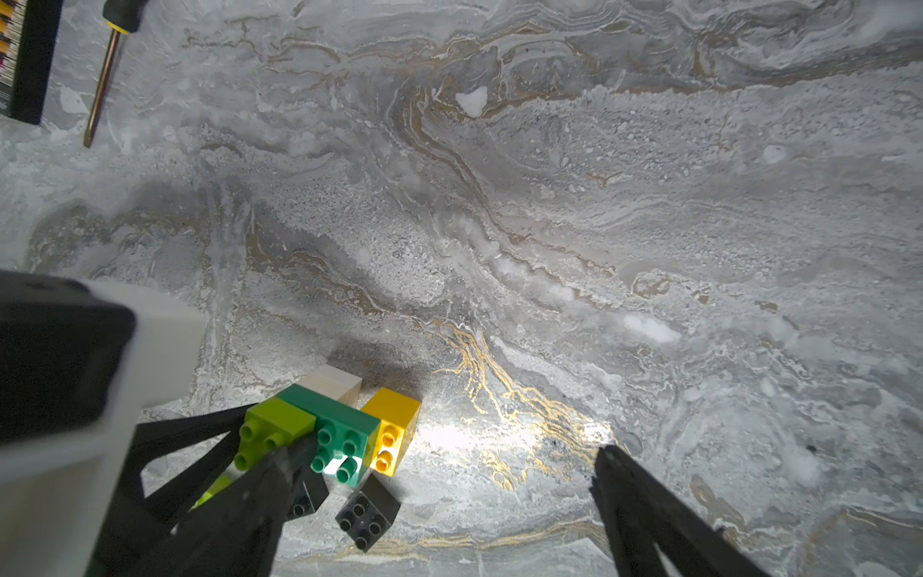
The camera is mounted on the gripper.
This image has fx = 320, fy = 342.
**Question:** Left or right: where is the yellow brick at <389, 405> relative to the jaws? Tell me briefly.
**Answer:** Left, as far as I can tell.

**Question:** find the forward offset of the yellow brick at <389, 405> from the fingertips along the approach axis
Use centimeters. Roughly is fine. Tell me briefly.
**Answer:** Something like 10 cm.

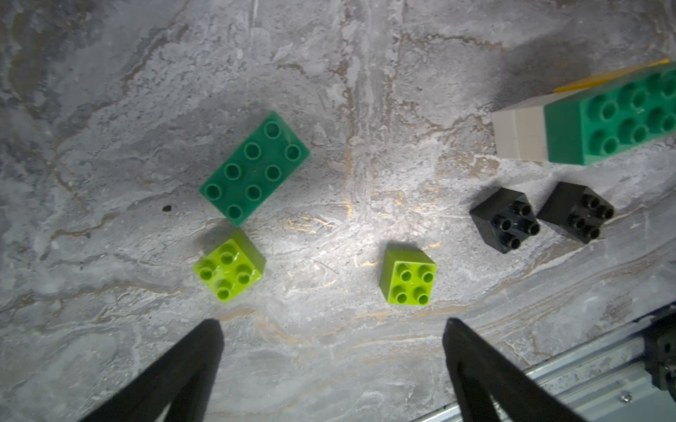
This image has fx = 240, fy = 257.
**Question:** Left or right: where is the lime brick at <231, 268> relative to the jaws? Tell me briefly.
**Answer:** Left, as far as I can tell.

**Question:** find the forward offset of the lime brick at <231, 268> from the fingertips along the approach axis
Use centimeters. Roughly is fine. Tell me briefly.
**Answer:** Something like 5 cm.

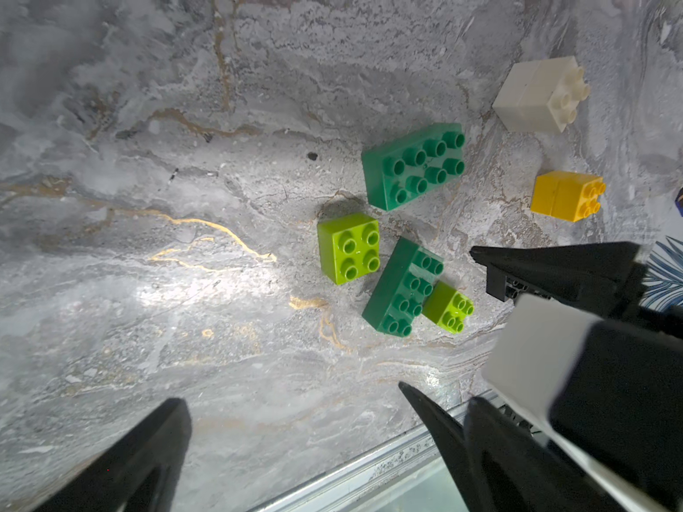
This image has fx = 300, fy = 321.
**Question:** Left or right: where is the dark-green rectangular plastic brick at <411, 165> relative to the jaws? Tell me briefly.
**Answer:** Right, as far as I can tell.

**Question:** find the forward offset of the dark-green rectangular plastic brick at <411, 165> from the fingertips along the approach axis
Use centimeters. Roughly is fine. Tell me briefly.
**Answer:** Something like 11 cm.

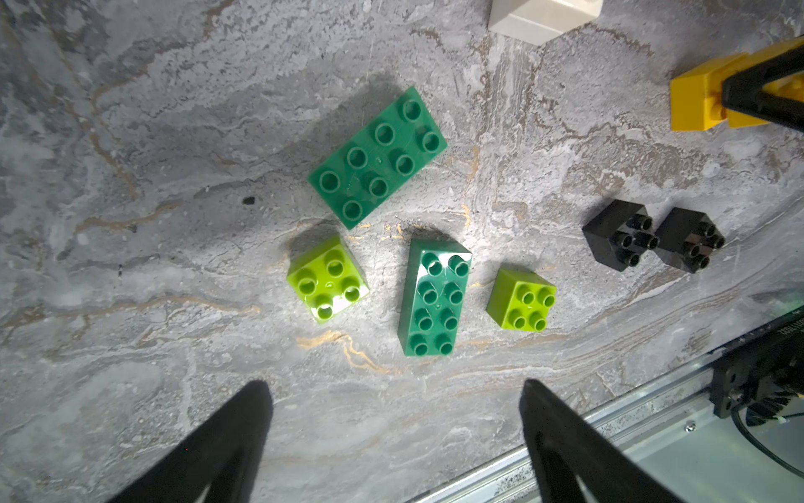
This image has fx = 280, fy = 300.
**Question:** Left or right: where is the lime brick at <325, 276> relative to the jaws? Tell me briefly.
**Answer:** Left, as far as I can tell.

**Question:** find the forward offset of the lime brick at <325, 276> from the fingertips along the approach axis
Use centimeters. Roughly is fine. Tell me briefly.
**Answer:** Something like 5 cm.

